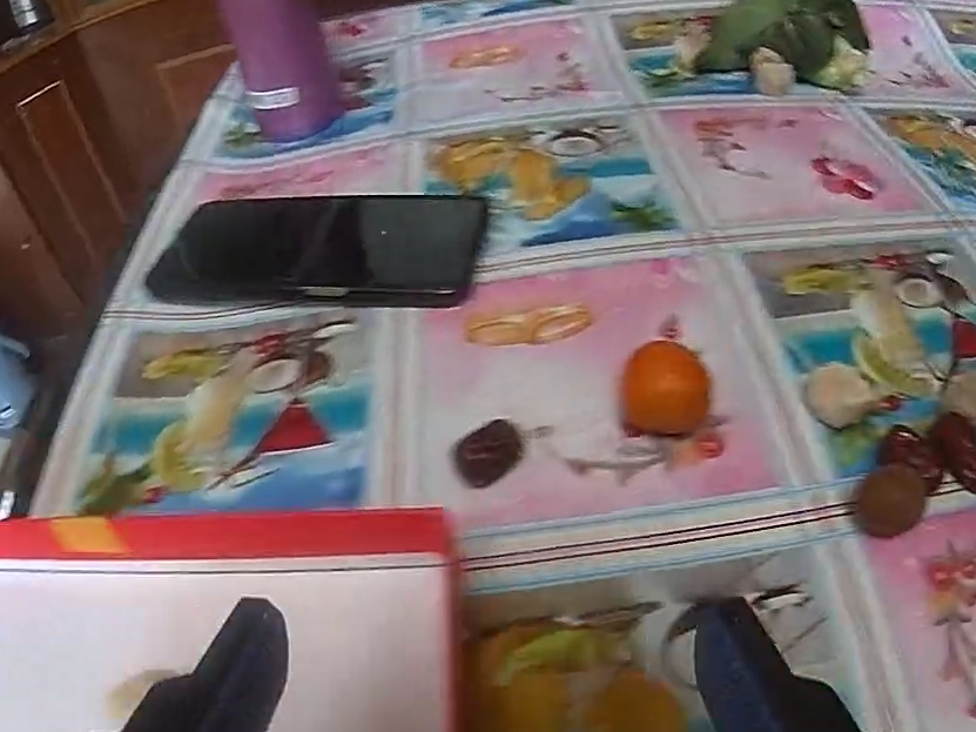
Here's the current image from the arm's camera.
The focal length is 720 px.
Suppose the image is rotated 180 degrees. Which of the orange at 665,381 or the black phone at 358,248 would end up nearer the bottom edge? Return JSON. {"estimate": "the black phone"}
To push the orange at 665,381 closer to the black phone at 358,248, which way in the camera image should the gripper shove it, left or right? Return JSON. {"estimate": "left"}
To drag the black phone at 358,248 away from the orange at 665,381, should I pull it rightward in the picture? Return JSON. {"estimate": "no"}
